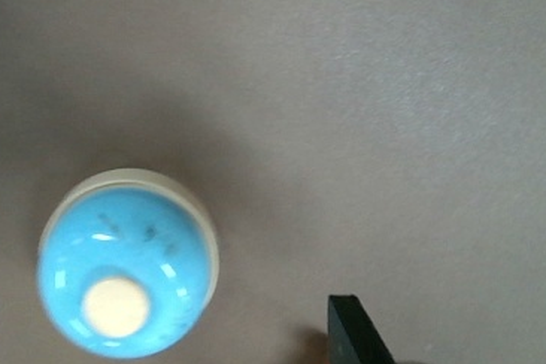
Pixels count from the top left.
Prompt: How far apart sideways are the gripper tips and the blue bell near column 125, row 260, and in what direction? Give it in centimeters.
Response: left: 1.1

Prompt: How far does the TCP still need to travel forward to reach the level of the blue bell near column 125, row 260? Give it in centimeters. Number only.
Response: 1.8

